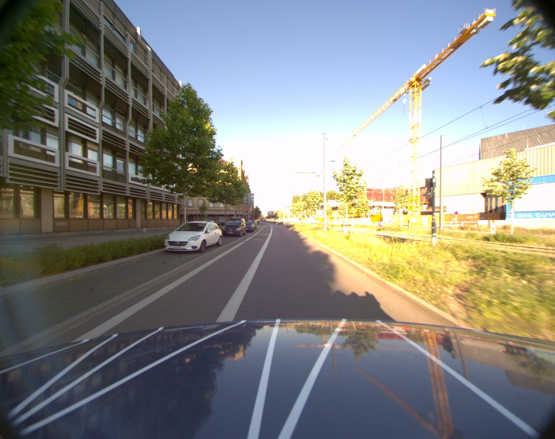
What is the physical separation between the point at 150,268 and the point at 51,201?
12270 mm

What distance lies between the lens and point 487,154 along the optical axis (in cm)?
6252

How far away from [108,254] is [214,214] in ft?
163

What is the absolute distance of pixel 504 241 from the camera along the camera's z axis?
11.9 metres

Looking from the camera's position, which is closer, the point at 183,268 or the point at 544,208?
the point at 183,268

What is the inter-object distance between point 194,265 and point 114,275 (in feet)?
7.75

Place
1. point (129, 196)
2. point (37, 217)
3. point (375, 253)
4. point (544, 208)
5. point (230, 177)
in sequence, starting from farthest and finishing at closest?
1. point (544, 208)
2. point (230, 177)
3. point (129, 196)
4. point (37, 217)
5. point (375, 253)

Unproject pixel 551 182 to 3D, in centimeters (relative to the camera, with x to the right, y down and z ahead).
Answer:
(4199, -596, 2994)

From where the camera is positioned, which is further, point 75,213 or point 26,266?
point 75,213

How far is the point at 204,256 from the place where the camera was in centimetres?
898

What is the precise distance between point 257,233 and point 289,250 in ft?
48.2

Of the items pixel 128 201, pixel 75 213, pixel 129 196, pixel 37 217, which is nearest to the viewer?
pixel 37 217

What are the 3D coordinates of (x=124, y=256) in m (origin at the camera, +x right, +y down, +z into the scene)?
(-6.10, 1.38, 7.74)

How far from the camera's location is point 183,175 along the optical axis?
1305cm

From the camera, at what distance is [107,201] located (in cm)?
1703

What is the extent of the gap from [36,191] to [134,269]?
475 inches

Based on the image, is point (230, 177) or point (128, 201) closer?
point (128, 201)

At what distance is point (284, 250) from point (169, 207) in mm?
21315

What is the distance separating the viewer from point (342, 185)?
531 inches

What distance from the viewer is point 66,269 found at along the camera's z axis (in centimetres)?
557

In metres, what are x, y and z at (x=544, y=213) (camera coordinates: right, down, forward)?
(41.76, -1.29, 30.62)

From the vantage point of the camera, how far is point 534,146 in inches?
1807

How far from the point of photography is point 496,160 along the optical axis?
49.1m
